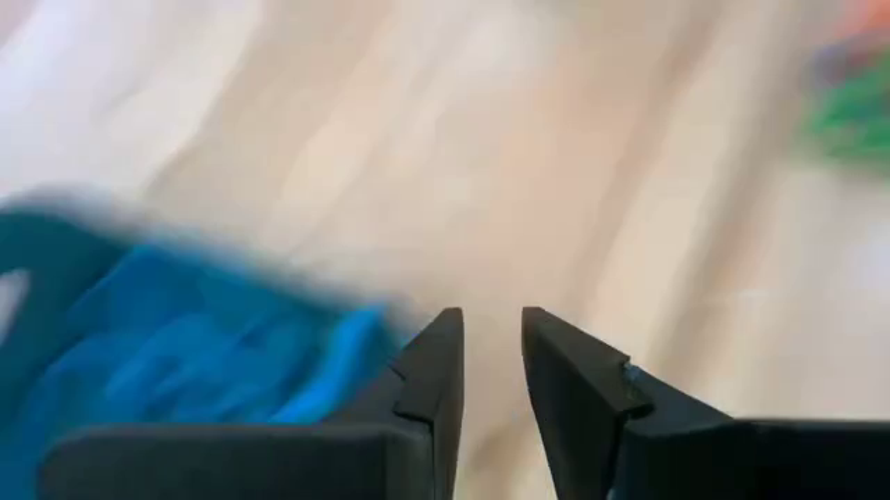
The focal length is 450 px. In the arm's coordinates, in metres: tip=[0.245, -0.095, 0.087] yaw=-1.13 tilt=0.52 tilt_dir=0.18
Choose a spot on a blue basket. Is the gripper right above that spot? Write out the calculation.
Blue basket: at (182, 346)
Going straight down, the gripper lands at: (442, 328)
Error right in the picture ≈ -0.108 m
Error up in the picture ≈ -0.006 m
Picture right, in the arm's axes = (cos(yaw), sin(yaw)) = (cos(-1.13), sin(-1.13)) = (0.427, -0.904)
Picture up, in the arm's axes = (-sin(yaw), cos(yaw)) = (0.904, 0.427)
Move = error right × picture right + error up × picture up = -0.108 × (0.427, -0.904) + (-0.006) × (0.904, 0.427) = (-0.052, 0.095) m
Target = tip + move = (0.245, -0.095) + (-0.052, 0.095) = (0.193, 0.000) m
Length of the move = √((-0.052)² + 0.095²) = 0.108 m
Lined up (within 0.02 m)? 0.108 ≥ 0.02, so no
